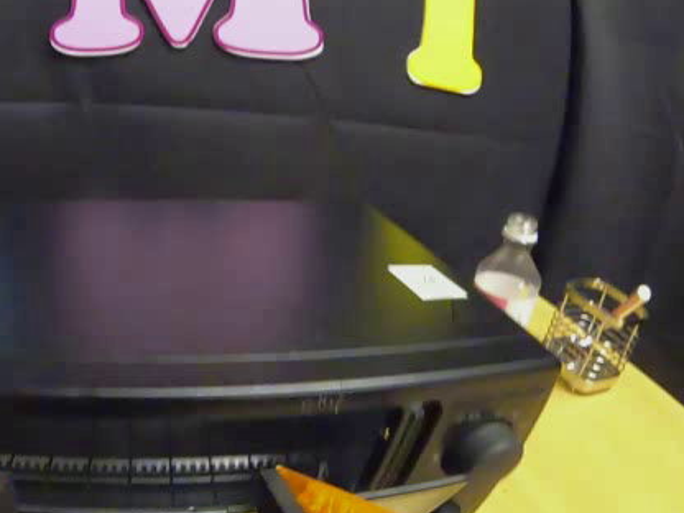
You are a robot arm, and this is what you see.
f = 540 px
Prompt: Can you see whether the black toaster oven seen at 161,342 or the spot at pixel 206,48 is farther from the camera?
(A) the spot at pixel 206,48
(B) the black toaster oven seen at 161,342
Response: A

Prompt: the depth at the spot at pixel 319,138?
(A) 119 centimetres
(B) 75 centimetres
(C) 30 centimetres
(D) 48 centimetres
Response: B

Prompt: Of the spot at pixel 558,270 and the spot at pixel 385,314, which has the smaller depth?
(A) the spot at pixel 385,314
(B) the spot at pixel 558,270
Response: A

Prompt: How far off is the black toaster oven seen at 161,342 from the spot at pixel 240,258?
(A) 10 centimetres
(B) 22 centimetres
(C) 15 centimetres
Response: A

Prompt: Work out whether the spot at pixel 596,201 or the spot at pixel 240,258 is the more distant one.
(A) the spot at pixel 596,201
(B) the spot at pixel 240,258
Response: A

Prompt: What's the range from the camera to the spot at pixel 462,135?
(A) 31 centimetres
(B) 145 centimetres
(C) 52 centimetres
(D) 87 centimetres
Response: D

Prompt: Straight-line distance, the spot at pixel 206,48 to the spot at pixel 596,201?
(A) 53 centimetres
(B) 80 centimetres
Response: B

